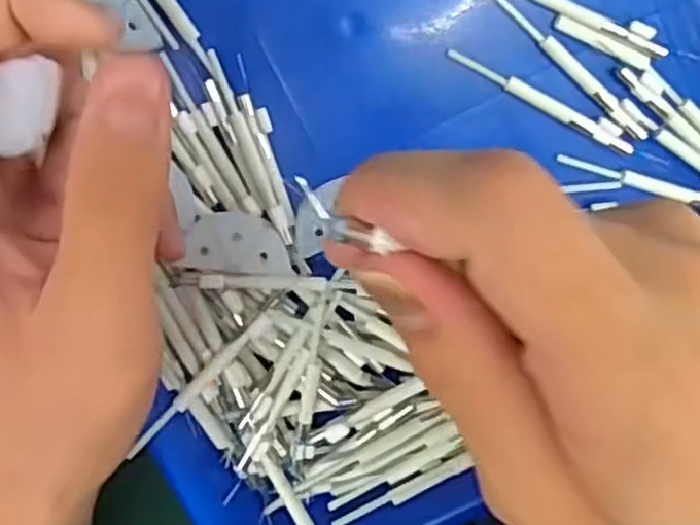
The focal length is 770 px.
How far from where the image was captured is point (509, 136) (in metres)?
0.263

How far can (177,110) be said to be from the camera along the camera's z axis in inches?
9.78

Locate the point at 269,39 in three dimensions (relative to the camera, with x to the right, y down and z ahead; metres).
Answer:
(-0.027, -0.074, 0.247)

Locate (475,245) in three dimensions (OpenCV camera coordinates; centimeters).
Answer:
(2.1, -0.3, 13.2)

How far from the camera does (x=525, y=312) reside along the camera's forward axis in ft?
0.452

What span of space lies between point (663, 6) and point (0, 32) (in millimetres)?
210

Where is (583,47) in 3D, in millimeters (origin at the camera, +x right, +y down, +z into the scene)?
(77, -72, 255)

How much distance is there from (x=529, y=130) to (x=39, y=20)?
6.58 inches

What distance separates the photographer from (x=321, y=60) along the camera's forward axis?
251 millimetres

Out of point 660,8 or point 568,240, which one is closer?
point 568,240

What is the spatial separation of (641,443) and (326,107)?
0.150m

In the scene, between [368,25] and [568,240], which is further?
[368,25]

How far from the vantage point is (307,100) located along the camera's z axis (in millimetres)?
254

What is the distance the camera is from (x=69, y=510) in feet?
0.631

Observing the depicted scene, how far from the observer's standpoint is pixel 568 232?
0.438 feet

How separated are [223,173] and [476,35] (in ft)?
0.315

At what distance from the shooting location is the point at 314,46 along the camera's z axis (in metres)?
0.249

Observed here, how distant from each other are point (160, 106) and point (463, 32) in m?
0.135

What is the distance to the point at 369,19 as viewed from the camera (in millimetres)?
248

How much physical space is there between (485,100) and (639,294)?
5.21 inches

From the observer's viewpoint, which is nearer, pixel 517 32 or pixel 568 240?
pixel 568 240
